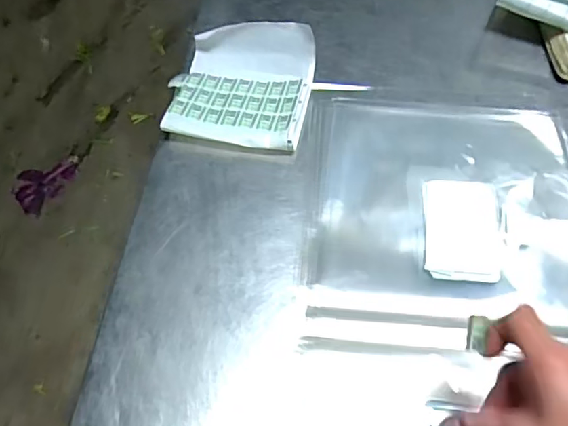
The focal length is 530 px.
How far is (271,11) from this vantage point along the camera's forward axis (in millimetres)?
702

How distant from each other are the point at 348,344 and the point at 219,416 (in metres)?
0.123

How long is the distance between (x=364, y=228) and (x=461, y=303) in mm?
113

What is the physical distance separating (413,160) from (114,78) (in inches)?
56.10

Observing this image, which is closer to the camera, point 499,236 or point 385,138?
point 499,236

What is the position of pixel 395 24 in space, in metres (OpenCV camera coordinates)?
(0.141, -0.238, 0.675)

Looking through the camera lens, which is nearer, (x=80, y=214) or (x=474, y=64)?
(x=474, y=64)

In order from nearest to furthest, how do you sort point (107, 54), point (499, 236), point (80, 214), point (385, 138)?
point (499, 236)
point (385, 138)
point (80, 214)
point (107, 54)

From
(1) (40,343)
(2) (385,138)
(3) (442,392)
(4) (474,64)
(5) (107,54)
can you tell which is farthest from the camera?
(5) (107,54)

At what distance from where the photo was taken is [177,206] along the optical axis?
21.60 inches

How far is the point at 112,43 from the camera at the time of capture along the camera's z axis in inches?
71.33

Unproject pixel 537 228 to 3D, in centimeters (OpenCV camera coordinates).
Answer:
(23.1, 1.4, 48.8)

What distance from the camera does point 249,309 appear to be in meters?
0.486

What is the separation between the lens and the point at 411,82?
625 mm

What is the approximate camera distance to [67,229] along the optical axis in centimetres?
143.1

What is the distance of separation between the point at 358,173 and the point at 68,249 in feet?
3.571

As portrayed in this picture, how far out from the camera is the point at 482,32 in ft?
2.154

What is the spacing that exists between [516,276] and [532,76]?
26.8 cm

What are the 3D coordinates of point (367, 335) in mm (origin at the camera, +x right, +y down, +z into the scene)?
(71, 105, 456)

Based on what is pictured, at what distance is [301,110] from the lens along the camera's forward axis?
584mm

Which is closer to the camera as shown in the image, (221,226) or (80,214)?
(221,226)

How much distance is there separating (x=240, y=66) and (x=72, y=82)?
1307mm

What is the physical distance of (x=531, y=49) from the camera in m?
0.637
